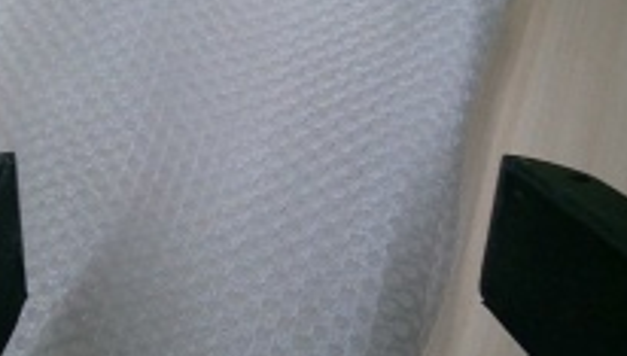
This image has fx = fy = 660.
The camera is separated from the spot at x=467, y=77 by 6.6 inches.
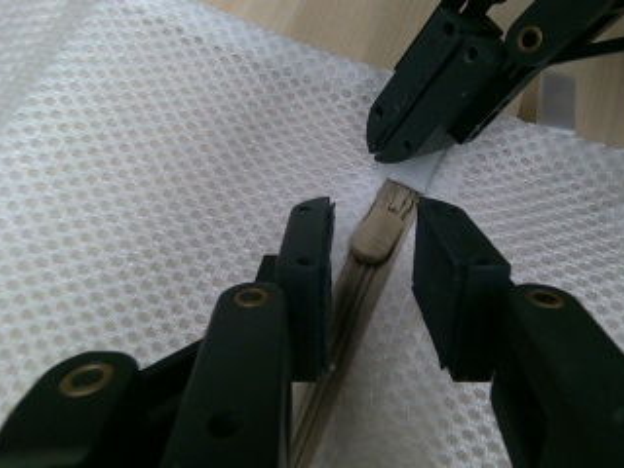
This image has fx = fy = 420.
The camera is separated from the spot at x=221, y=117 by 5.2 inches.
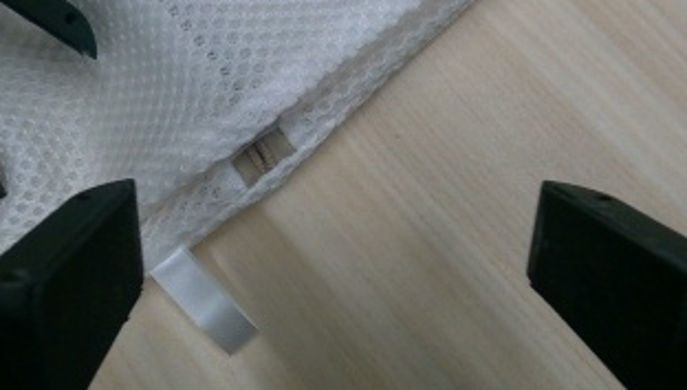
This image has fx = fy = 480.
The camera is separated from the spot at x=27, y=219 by 4.4 inches.
